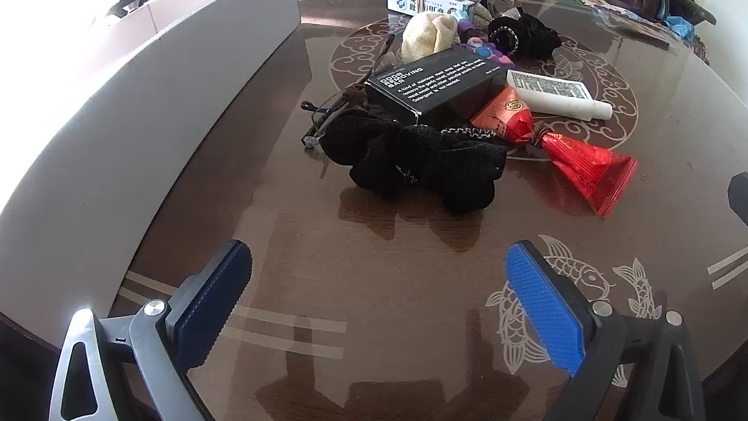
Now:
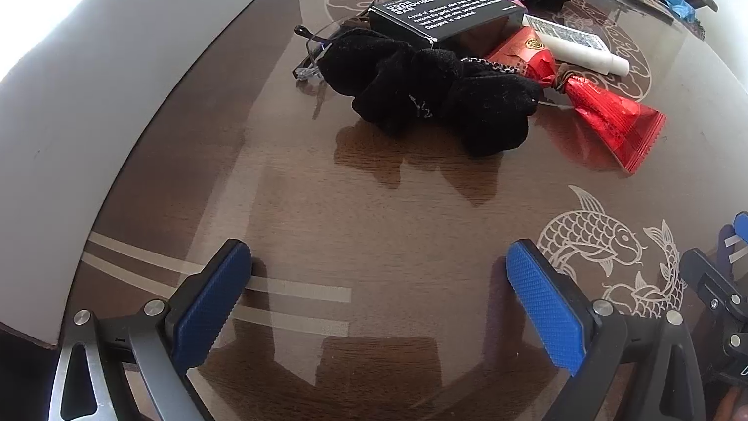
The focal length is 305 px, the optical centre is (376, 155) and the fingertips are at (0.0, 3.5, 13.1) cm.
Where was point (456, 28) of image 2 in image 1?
[441, 99]
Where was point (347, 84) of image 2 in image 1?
[344, 156]
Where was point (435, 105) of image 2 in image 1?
[417, 174]
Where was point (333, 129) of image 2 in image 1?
[338, 189]
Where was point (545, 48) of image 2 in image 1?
[524, 107]
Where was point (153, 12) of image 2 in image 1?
[176, 82]
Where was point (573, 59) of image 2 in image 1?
[556, 110]
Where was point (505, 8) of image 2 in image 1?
[488, 71]
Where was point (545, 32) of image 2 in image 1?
[529, 87]
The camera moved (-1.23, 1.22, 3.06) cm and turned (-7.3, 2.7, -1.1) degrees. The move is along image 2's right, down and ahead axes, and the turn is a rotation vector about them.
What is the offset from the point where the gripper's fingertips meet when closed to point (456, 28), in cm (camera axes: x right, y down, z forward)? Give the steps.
Match in image 1: (441, 99)
Lens distortion: too large to triangulate
Depth ≈ 16.1 cm
Right of the camera ≈ 4.7 cm
Down from the camera ≈ -7.3 cm
Offset = (right, down, depth) - fingertips = (4.7, -7.3, 16.1) - (0.0, 3.5, 13.1) = (4.7, -10.8, 3.0) cm
Between the fingers? no
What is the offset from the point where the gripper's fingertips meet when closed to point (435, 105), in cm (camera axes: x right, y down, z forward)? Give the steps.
Match in image 1: (417, 174)
Lens distortion: small
Without the rotation = (417, 174) rotated by (7.3, -2.7, 1.1) degrees = (402, 136)
Shift in x = 402 - 435 = -33 px
Pixels from centre = 402 - 376 = 26 px
Depth = (focal length * move right - pixels from centre * move ahead) / shift = (305 * (-1.23) - 26 * 3.06) / (-33) = (-375.15 - 79.56) / (-33) = -454.71 / (-33) = 13.8 cm
Right of the camera = (x - centre x) * depth / focal length = (435 - 376) * 13.8 / 305 = 2.7 cm
Down from the camera = (y - centre y) * depth / focal length = (105 - 155) * 13.8 / 305 = -2.3 cm
Offset = (right, down, depth) - fingertips = (2.7, -2.3, 13.8) - (0.0, 3.5, 13.1) = (2.7, -5.8, 0.7) cm
Between the fingers? no
